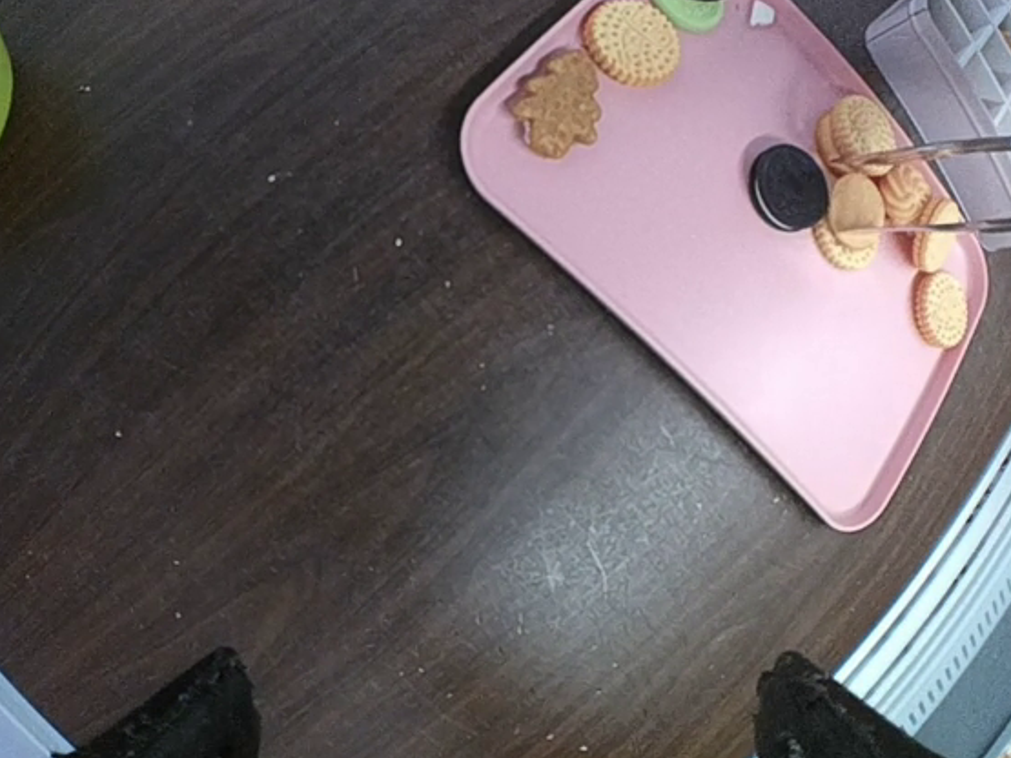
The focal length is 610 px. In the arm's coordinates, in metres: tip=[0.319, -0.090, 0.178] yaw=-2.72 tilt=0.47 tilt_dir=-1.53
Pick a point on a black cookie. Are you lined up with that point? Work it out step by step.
Black cookie: pixel (789, 186)
Going straight down, the gripper lands at: (433, 502)
Gap right in the picture: about 0.177 m
Gap up in the picture: about 0.152 m
Picture right, in the arm's axes = (cos(yaw), sin(yaw)) = (cos(-2.72), sin(-2.72)) = (-0.912, -0.409)
Picture up, in the arm's axes = (-sin(yaw), cos(yaw)) = (0.409, -0.912)
Move = gap right * picture right + gap up * picture up = 0.177 * (-0.912, -0.409) + 0.152 * (0.409, -0.912) = (-0.099, -0.211) m
New position = tip + move = (0.319, -0.090) + (-0.099, -0.211) = (0.220, -0.301) m
Length of the move = sqrt((-0.099)^2 + (-0.211)^2) = 0.233 m
Lined up (within 0.02 m)? 0.233 >= 0.02, so no
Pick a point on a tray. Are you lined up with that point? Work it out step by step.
Tray: pixel (806, 350)
Going straight down, the gripper lands at: (433, 502)
Gap right in the picture: about 0.193 m
Gap up in the picture: about 0.069 m
Picture right, in the arm's axes = (cos(yaw), sin(yaw)) = (cos(-2.72), sin(-2.72)) = (-0.912, -0.409)
Picture up, in the arm's axes = (-sin(yaw), cos(yaw)) = (0.409, -0.912)
Move = gap right * picture right + gap up * picture up = 0.193 * (-0.912, -0.409) + 0.069 * (0.409, -0.912) = (-0.148, -0.142) m
New position = tip + move = (0.319, -0.090) + (-0.148, -0.142) = (0.171, -0.232) m
Length of the move = sqrt((-0.148)^2 + (-0.142)^2) = 0.205 m
Lined up (within 0.02 m)? 0.205 >= 0.02, so no
